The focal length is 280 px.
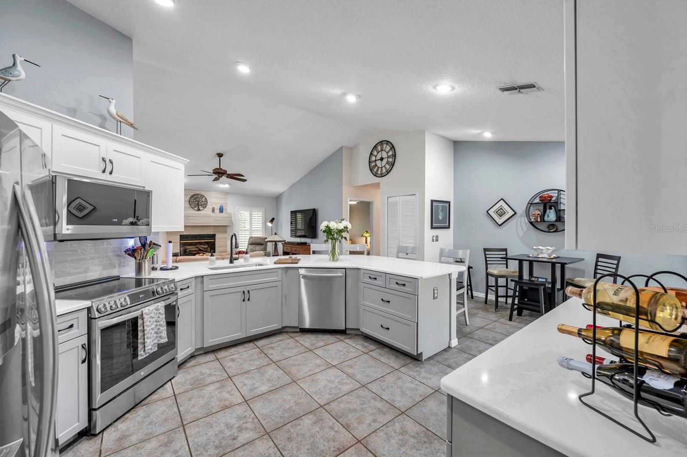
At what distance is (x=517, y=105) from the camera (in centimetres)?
335

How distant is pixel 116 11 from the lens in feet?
7.95

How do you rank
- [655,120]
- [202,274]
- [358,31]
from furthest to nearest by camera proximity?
[202,274] → [358,31] → [655,120]

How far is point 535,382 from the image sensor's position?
2.84 feet

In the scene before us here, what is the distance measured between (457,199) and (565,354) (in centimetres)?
490

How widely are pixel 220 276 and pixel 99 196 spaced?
124 cm

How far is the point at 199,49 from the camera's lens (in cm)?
292

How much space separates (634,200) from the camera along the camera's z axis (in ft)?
1.71

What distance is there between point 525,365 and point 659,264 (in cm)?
432

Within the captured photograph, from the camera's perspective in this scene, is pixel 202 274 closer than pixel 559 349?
No

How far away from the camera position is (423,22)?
6.90 ft

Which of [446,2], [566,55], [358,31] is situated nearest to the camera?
[566,55]

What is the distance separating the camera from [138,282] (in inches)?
92.0

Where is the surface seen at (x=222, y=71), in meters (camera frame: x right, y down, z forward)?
(-1.46, -1.91, 3.44)

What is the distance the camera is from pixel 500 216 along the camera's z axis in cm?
508

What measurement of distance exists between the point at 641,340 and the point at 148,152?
3409 mm

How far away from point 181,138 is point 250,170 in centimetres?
206

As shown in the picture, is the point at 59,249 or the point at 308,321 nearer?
the point at 59,249

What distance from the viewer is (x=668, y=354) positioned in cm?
63

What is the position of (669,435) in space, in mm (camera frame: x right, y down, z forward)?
(739, 468, 640)

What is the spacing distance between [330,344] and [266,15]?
125 inches

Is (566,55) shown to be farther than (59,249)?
No

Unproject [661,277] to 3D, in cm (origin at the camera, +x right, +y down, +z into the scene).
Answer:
(439, 68, 389)
